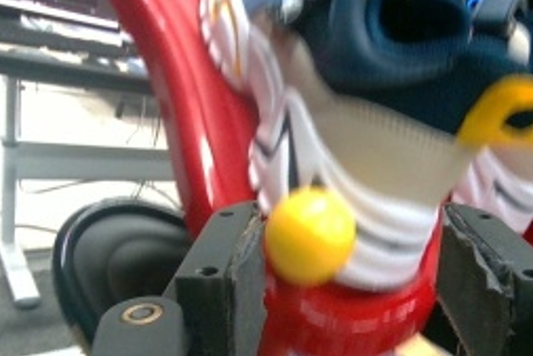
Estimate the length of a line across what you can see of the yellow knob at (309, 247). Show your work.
Real size ≈ 3.4 cm
Opposite edges: (309, 186), (309, 285)
Size in pixels = 285 - 186 = 99 px
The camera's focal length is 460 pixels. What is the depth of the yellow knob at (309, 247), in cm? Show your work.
Distance from the camera = focal length · real size / size in pixels = 460 · 3.4 / 99 = 15.8 cm
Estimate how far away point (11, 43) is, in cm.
116.2
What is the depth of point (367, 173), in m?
0.174
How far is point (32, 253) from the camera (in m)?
1.629
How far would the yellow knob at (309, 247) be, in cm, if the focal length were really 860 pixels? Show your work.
Distance from the camera = focal length · real size / size in pixels = 860 · 3.4 / 99 = 29.5 cm
